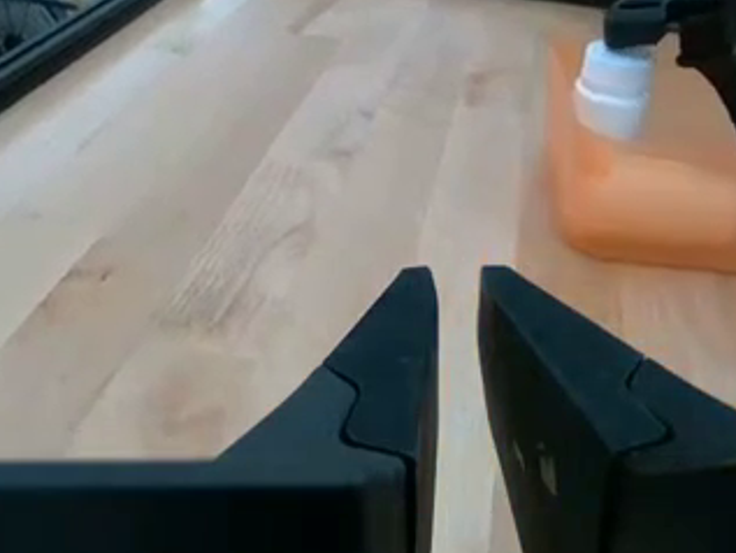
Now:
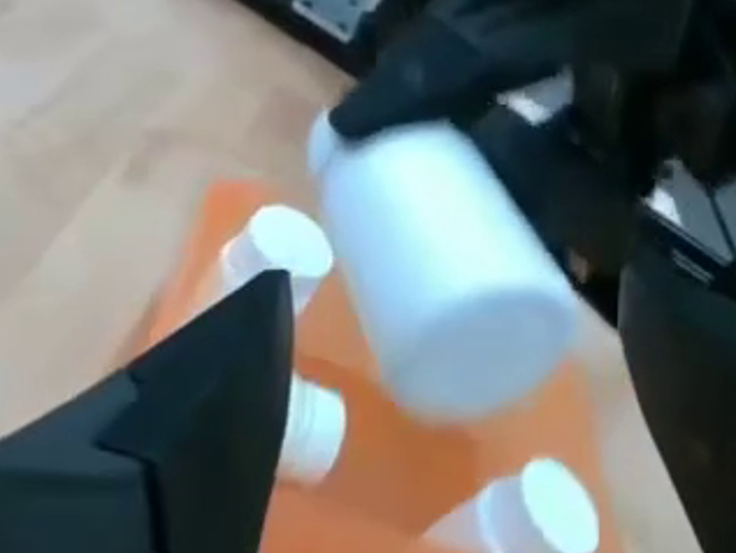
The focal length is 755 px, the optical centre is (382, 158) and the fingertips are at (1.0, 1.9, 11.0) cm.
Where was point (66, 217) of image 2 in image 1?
[444, 130]
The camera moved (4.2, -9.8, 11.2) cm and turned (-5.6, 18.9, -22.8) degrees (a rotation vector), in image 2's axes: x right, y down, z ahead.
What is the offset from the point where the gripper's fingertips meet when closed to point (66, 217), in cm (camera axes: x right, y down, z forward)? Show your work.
Same point in image 1: (444, 130)
Lens distortion: small
Corrected for the turn = (444, 130) rotated by (5.6, -18.9, 22.8) degrees = (218, 32)
Shift in y = 32 - 217 = -185 px
Pixels from centre = 32 - 158 = -126 px
Depth = (focal length · move down - pixels from centre · move ahead) / shift = (755 · (-9.8) - (-126) · 11.2) / (-185) = (-7399 - (-1411.2)) / (-185) = -5987.8 / (-185) = 32.4 cm
Right of the camera = (x - centre x) · depth / focal length = (66 - 382) · 32.4 / 755 = -13.6 cm
Down from the camera = (y - centre y) · depth / focal length = (217 - 158) · 32.4 / 755 = 2.5 cm
From the fingertips = (right, down, depth) - fingertips = (-13.6, 2.5, 32.4) - (1.0, 1.9, 11.0) = (-14.6, 0.6, 21.4) cm
Would closing now pinch that exact spot? no
